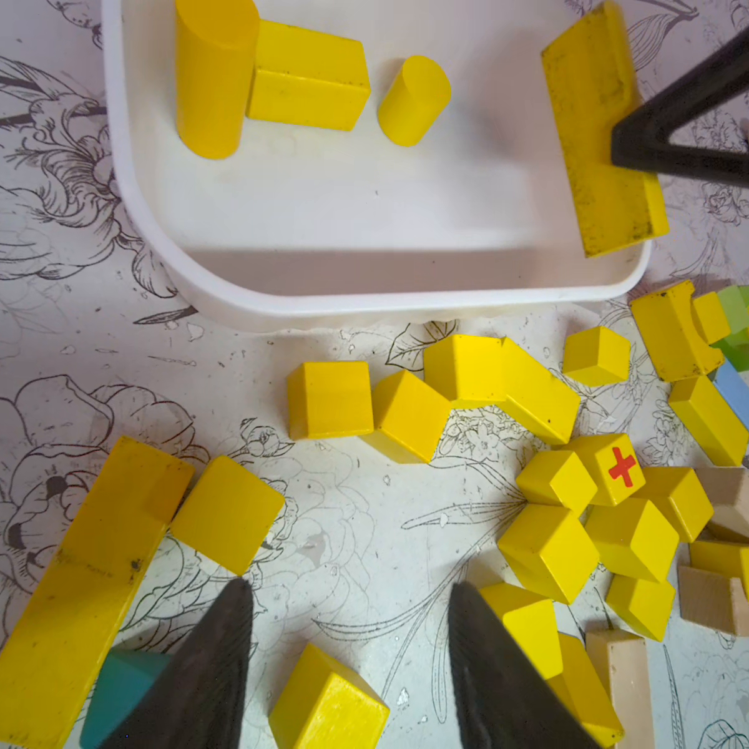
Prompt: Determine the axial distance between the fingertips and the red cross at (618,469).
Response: about 11.6 centimetres

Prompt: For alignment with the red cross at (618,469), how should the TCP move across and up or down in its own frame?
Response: 14.3 centimetres right and 5.9 centimetres down

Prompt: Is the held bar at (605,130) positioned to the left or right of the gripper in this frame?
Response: right

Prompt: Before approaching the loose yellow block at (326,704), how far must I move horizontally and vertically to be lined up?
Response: 1.0 centimetres left and 8.0 centimetres down

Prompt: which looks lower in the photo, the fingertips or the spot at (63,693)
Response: the spot at (63,693)

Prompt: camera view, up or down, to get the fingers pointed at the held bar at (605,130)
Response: up

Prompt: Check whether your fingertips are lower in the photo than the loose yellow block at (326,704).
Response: no

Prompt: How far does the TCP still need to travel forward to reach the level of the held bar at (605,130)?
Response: about 13.8 centimetres

